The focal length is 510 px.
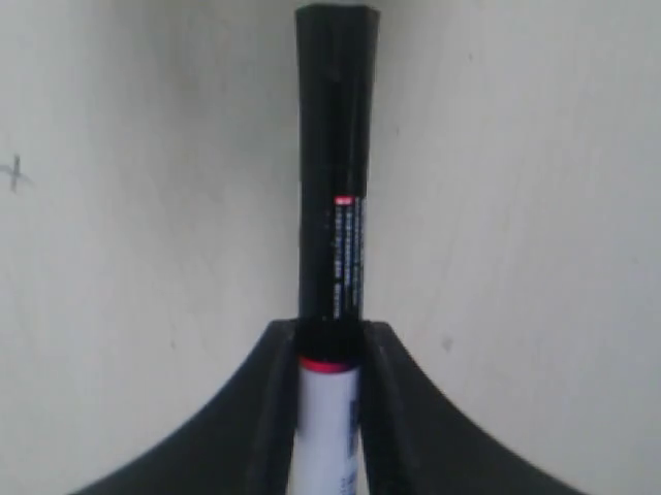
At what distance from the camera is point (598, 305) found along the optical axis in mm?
157

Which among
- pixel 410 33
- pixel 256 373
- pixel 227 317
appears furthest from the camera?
pixel 227 317

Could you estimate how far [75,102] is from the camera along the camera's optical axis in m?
0.14

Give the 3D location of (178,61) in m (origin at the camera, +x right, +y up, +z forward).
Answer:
(-0.039, 0.043, 0.134)

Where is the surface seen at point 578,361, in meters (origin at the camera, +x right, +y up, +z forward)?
(0.079, -0.043, 0.163)

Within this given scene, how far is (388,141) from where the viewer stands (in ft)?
0.46

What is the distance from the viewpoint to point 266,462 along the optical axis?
0.07 metres

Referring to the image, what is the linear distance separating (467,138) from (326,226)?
0.06m

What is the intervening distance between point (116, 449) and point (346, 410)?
0.325 ft

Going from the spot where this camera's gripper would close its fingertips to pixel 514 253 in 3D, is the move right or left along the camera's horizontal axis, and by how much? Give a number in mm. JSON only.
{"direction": "right", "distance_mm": 54}

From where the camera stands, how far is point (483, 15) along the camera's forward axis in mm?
133

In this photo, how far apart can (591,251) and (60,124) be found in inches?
6.09

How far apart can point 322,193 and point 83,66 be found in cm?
7.8

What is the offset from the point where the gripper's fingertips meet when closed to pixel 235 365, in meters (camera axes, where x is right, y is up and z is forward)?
(-0.031, -0.013, 0.041)

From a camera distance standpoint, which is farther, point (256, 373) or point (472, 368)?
point (472, 368)

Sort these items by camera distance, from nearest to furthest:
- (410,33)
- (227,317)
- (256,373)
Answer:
(256,373), (410,33), (227,317)

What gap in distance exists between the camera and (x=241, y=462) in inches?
2.53

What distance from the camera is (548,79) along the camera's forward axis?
13.8 centimetres

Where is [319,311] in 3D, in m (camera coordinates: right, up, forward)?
(-0.002, -0.018, 0.107)

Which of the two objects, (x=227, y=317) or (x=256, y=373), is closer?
(x=256, y=373)

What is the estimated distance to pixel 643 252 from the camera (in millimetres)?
152

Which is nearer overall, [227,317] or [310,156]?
[310,156]

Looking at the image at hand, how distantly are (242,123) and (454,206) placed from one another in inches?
2.55

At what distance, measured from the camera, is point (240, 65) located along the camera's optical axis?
0.14 meters

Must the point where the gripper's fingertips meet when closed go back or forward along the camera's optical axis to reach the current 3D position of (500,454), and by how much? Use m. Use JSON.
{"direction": "back", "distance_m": 0.051}

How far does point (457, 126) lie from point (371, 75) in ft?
0.15

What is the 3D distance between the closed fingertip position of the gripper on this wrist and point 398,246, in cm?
4.4
